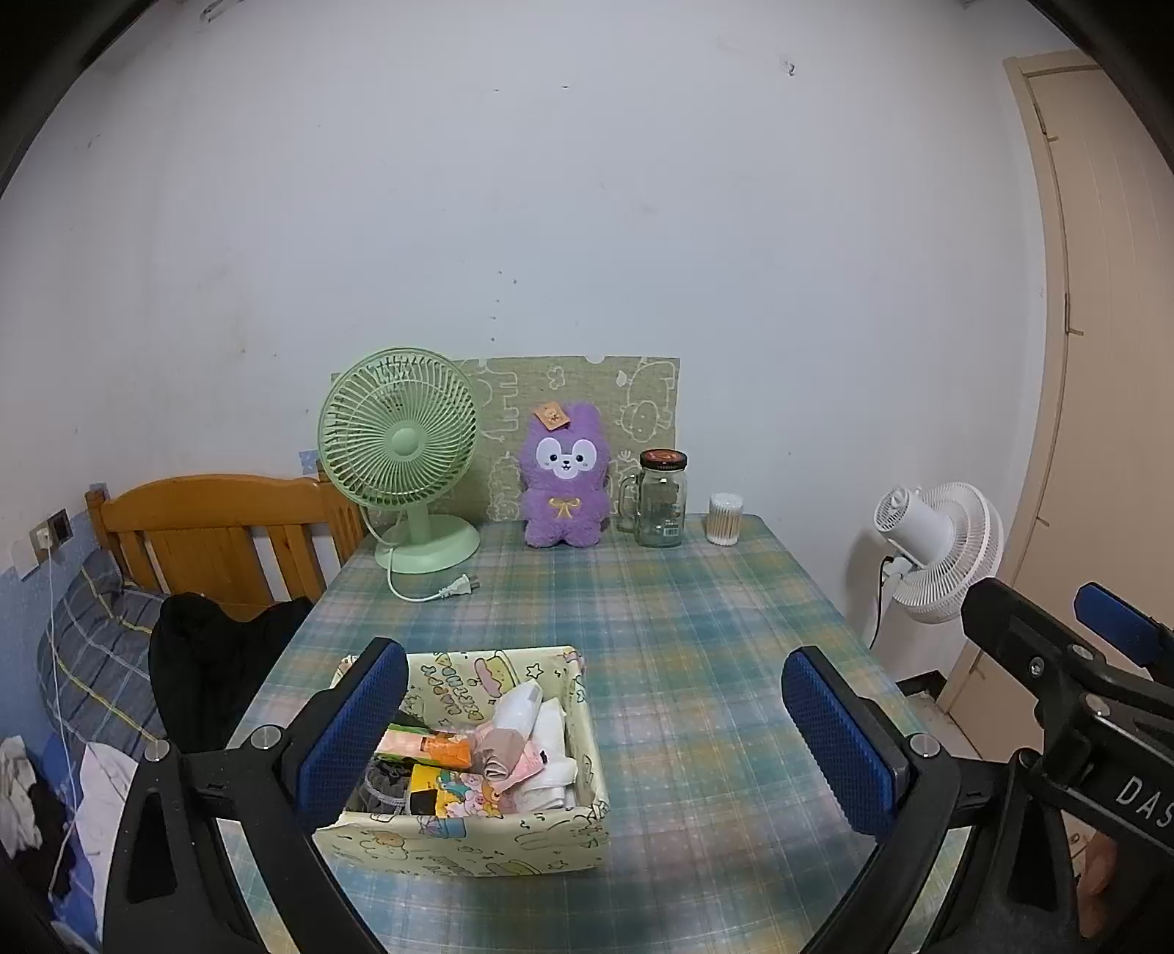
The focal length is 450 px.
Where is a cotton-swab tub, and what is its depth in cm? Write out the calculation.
Pixel: (725, 508)
Edges: (720, 546), (726, 493)
Size in the image = √((726 − 720)² + (546 − 493)²) = 53 px
Physical size ≈ 8.5 cm
Distance = focal length × physical size / size in the image = 450 × 8.5 / 53 = 72.2 cm
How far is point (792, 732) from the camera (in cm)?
36.1
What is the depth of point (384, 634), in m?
0.498
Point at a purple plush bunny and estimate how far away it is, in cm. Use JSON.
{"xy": [563, 489], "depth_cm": 67.3}
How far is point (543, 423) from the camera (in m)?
0.691
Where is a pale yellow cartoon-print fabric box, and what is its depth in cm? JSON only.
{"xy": [478, 837], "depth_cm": 20.3}
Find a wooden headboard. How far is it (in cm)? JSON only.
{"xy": [213, 529], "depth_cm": 71.5}
